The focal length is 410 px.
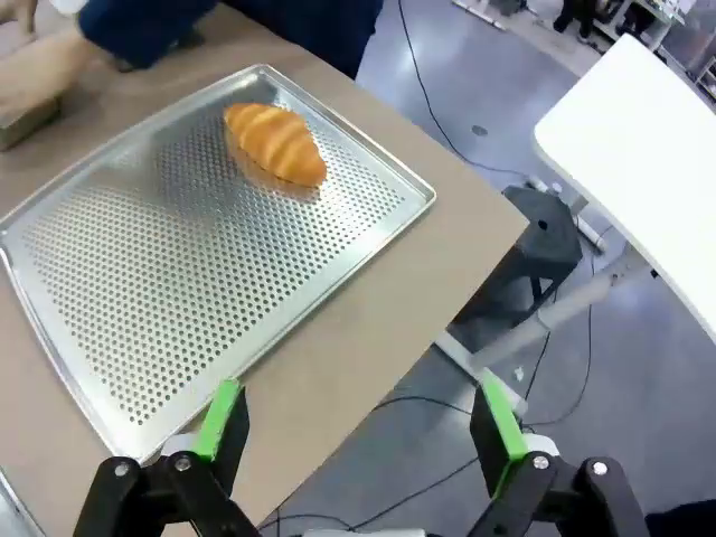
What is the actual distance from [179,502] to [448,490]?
1253 mm

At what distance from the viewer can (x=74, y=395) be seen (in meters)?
0.265

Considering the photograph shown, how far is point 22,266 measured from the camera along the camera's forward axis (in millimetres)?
309

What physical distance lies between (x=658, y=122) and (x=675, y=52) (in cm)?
469.6

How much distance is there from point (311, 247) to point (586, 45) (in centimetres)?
410.6

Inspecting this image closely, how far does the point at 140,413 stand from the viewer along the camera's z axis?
0.940 ft

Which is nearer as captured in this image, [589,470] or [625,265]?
[589,470]

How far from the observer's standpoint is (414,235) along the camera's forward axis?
0.417 meters

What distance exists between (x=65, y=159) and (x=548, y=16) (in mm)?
4233

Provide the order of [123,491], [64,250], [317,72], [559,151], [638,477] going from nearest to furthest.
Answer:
[123,491] → [64,250] → [317,72] → [559,151] → [638,477]

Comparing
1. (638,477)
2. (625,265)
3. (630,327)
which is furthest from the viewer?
(630,327)

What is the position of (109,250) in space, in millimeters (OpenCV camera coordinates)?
(-241, -26, 340)

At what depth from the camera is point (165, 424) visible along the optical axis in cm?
28.4

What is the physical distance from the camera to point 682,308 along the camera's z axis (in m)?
1.699

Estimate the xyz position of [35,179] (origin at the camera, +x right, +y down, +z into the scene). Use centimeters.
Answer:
(-37.7, -11.3, 35.5)

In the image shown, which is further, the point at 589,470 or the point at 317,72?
the point at 317,72

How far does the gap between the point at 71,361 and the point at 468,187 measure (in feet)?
1.518

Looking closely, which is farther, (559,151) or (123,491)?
(559,151)

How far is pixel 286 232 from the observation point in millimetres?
389

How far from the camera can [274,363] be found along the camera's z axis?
12.99 inches

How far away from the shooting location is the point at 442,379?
1.286 m

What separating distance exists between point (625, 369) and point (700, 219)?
42.49 inches

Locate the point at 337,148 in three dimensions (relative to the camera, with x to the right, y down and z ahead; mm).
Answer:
(-25, -149, 454)
